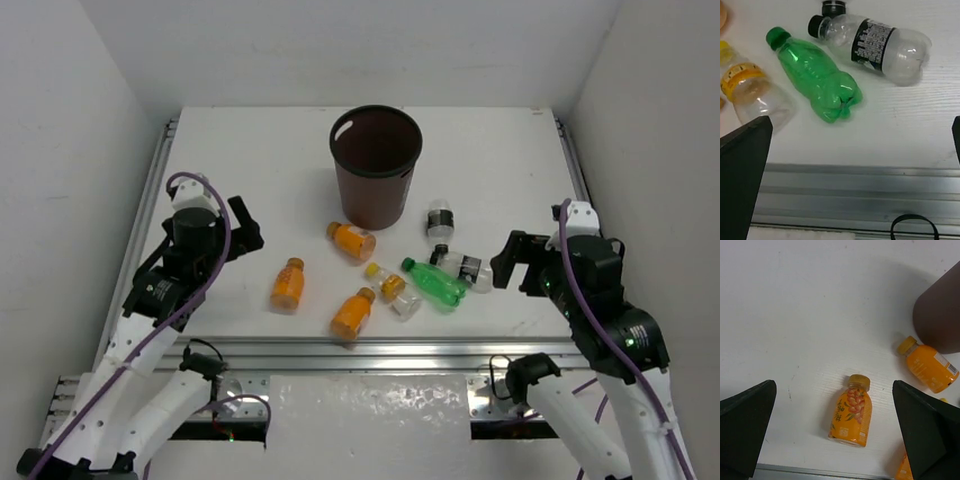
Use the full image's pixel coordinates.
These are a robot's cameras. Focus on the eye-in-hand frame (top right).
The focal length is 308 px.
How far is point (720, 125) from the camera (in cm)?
43.0
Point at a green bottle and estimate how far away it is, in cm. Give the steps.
Pixel: (816, 76)
Edges: (794, 85), (829, 57)
Size in the image = √((829 - 794)² + (85 - 57)²) = 45 px
True size ≈ 5.6 cm
Depth = focal length · true size / size in the image = 308 · 5.6 / 45 = 38.3 cm
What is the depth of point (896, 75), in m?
0.36
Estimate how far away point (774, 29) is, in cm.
41.1
